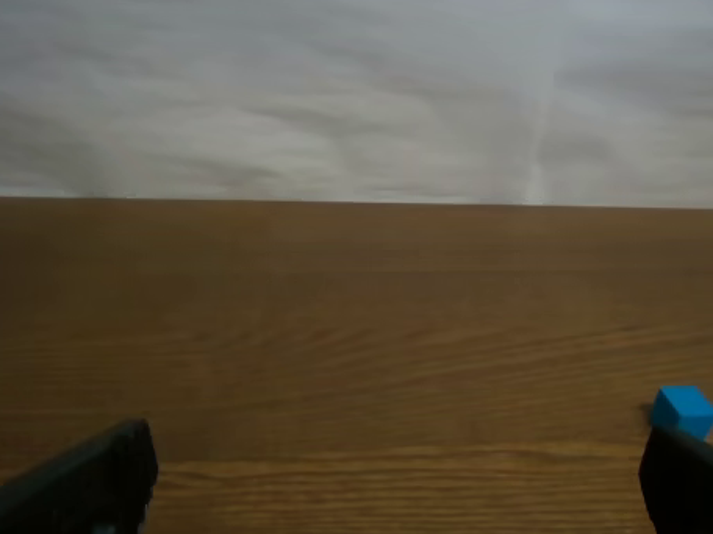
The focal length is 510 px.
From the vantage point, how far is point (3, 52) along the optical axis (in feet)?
1.727

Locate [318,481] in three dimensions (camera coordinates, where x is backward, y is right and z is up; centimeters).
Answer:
(-28.6, -2.1, -12.1)

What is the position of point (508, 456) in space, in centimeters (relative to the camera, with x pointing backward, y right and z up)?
(-30.2, 9.3, -11.6)

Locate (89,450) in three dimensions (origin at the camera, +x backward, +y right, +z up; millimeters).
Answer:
(-83, -42, -29)

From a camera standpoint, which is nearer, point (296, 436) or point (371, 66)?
point (296, 436)

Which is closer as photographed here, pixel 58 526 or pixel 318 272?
pixel 58 526

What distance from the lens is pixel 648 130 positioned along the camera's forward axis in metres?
0.606

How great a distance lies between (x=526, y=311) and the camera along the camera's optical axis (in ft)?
1.433

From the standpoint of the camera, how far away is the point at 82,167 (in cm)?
59.3

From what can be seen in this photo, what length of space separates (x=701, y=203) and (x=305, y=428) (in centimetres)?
63.9

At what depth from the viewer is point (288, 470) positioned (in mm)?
292

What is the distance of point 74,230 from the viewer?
0.539m

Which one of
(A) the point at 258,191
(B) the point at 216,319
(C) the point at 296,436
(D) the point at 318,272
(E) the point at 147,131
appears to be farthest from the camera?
(A) the point at 258,191

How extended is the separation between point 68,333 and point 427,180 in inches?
16.38

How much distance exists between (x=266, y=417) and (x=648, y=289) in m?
0.380

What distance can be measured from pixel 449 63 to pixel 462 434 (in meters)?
0.414

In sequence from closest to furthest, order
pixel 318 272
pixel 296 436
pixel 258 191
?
pixel 296 436 → pixel 318 272 → pixel 258 191

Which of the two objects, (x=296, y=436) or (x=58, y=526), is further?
(x=296, y=436)

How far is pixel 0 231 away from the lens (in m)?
0.530

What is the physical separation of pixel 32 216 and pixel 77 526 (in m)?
0.578

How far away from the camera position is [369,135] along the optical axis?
1.955ft

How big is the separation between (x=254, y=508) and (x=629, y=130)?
1.953ft

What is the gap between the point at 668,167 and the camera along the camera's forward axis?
63.3cm
